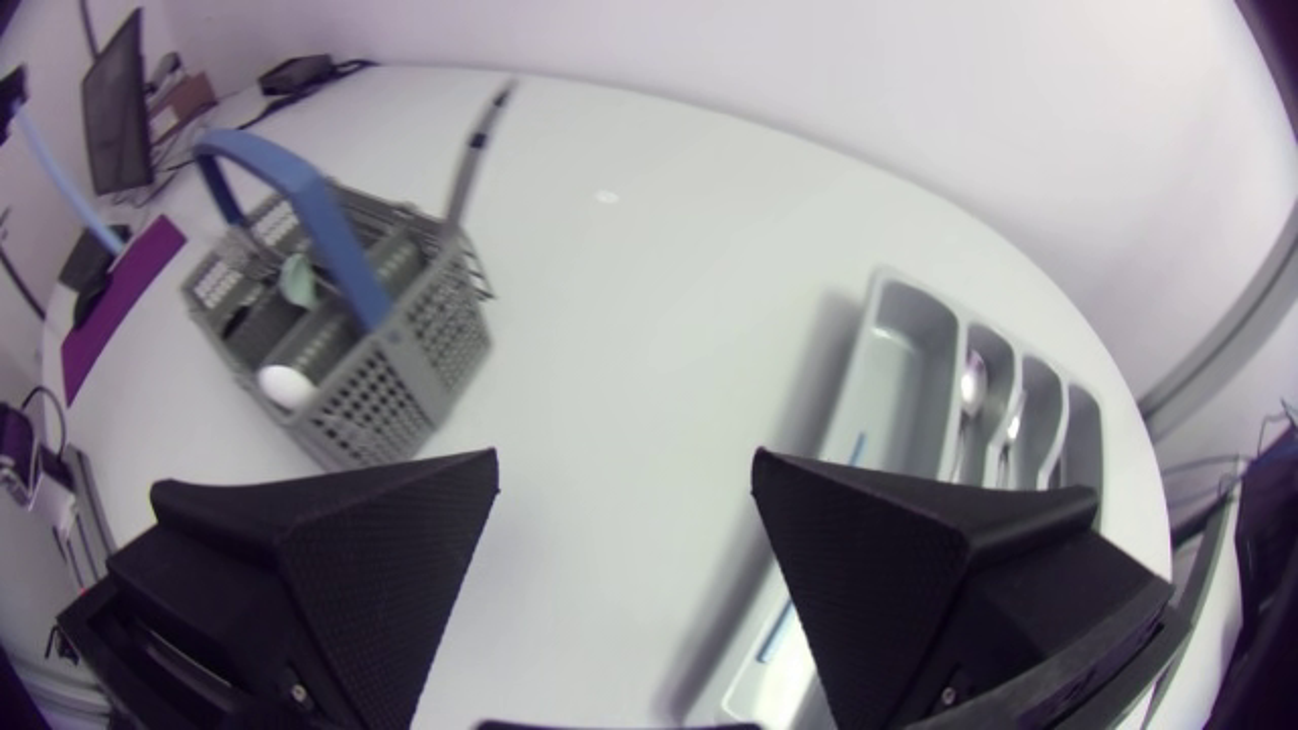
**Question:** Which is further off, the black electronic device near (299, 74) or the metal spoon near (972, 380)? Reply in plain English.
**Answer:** It's the black electronic device.

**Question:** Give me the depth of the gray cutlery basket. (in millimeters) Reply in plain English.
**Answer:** I'd estimate 233 mm.

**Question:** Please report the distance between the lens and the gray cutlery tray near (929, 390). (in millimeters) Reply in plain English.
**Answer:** It's 306 mm away.

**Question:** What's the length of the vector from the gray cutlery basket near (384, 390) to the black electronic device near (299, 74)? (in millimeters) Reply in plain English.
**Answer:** About 1006 mm apart.

